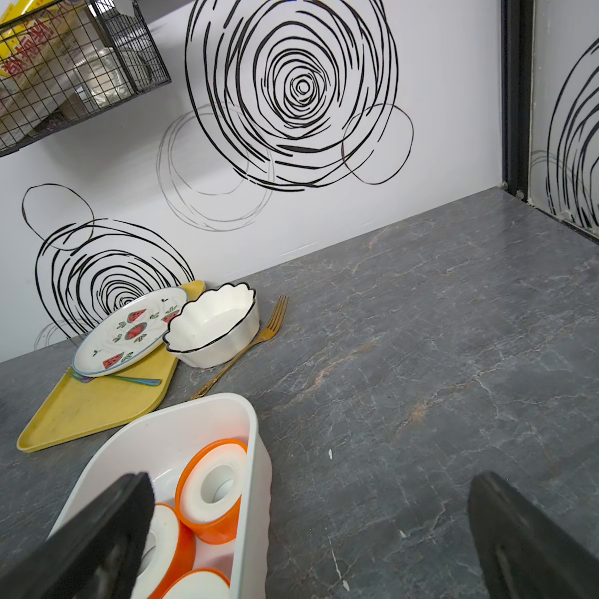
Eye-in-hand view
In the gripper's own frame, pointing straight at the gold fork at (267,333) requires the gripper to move down.
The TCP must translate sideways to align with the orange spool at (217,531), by 7.2 centimeters to the left.
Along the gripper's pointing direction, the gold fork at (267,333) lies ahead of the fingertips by 33.4 centimeters.
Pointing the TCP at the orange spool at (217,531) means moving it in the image down.
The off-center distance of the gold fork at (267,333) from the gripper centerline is 6.2 centimeters to the left.
